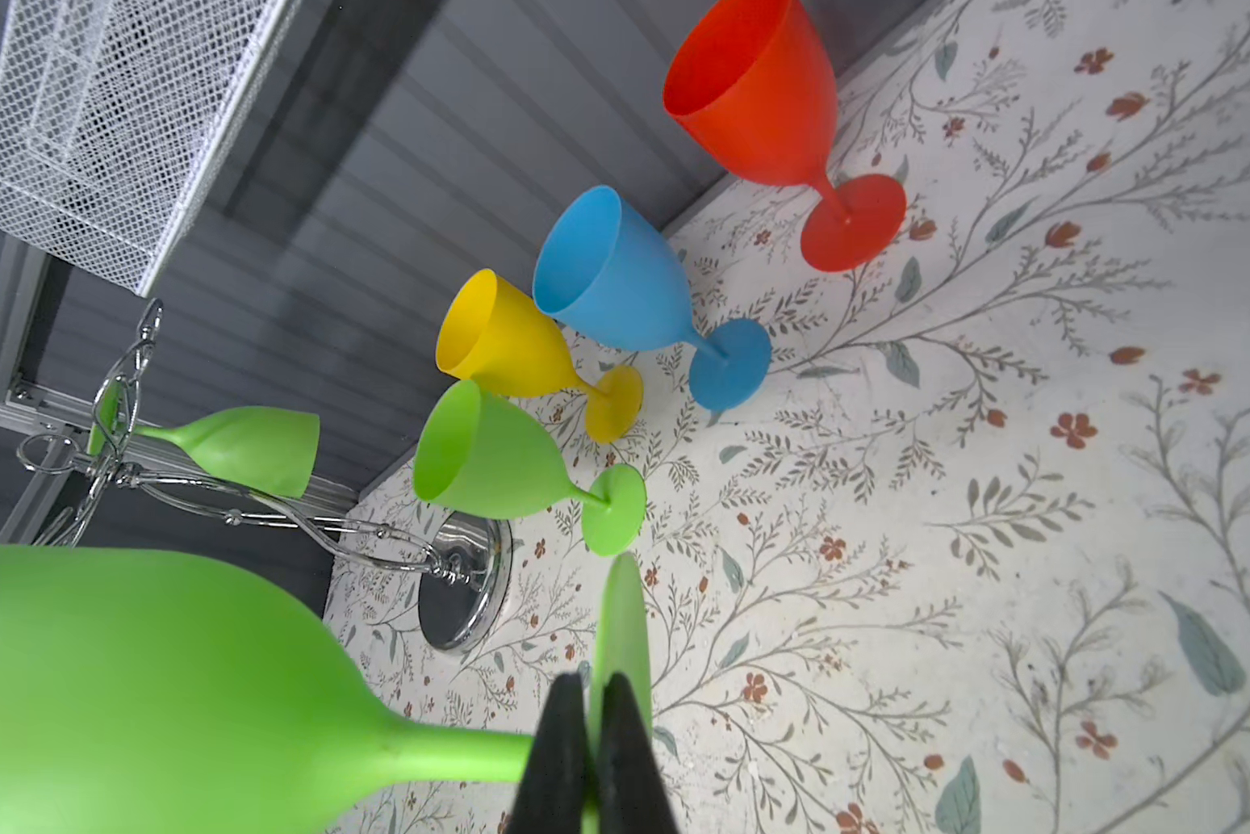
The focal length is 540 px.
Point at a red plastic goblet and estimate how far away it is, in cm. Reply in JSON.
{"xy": [753, 81], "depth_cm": 27.4}
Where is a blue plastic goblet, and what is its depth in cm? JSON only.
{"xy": [613, 287], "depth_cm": 31.2}
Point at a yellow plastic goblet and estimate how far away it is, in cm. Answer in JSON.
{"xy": [500, 343], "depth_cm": 39.8}
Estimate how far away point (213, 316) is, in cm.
64.7
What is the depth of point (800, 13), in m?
0.28
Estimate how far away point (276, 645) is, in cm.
11.2
